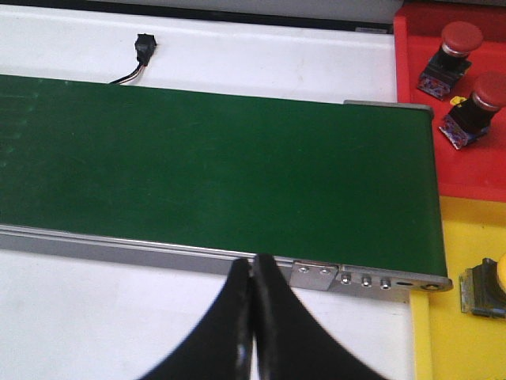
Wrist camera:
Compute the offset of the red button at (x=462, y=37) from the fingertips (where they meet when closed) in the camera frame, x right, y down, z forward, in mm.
201, -169, 260
